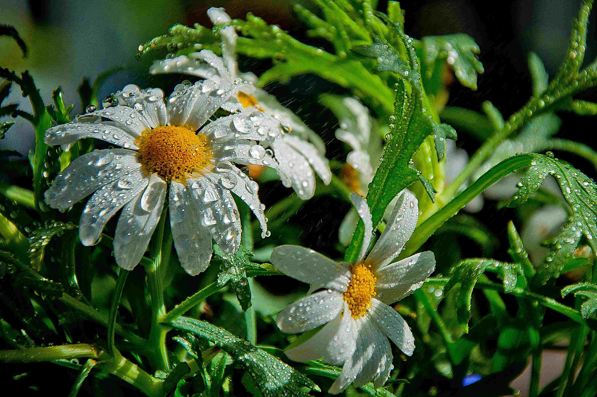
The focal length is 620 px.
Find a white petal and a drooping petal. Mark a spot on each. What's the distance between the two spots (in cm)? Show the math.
White petal: pixel (89, 175), depth ≈ 10.8 cm
Drooping petal: pixel (139, 223), depth ≈ 10.7 cm
Offset in the image plane ≈ 1.2 cm
Depth offset = 10.8 − 10.7 = 0.1 cm
Total distance = √(offset in the image plane² + depth offset²) = √(1.2² + 0.1²) = 1.2 cm
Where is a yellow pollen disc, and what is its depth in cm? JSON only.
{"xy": [174, 152], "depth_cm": 11.3}
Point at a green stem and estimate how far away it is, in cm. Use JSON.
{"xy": [157, 300], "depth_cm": 12.2}
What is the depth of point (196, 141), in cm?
11.7
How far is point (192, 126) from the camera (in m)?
0.123
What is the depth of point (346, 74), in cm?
17.3
